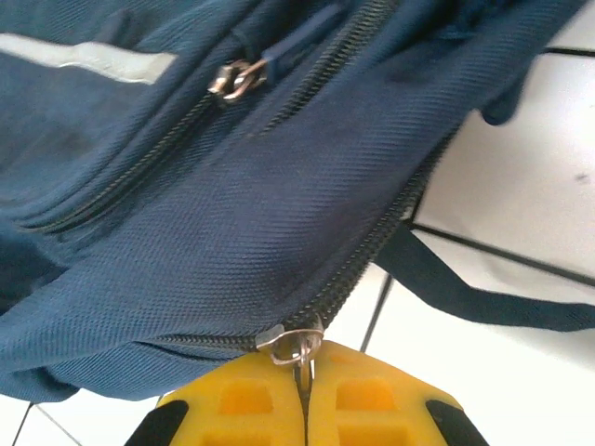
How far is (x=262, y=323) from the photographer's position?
0.283 ft

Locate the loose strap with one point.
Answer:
(484, 306)

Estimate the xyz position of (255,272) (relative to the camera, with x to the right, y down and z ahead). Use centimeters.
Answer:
(-1.0, 1.0, 8.4)

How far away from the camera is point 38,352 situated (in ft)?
0.30

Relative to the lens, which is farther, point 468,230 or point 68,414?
point 68,414

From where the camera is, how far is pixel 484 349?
0.526ft

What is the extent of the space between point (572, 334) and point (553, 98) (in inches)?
4.18

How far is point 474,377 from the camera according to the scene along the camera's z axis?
0.524 ft

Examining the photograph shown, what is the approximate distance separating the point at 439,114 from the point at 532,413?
13.7 cm

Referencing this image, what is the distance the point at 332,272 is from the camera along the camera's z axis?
9.1cm

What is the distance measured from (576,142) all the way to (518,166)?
25mm

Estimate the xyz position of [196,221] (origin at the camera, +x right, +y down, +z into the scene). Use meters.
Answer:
(-0.024, -0.001, 0.086)

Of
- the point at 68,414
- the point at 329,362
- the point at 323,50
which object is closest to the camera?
the point at 329,362

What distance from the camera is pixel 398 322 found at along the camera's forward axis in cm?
17.5

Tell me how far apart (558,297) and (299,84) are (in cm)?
14.1

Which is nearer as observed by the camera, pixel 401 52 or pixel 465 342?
pixel 401 52

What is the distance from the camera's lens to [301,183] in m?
0.09

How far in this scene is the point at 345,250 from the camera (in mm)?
91
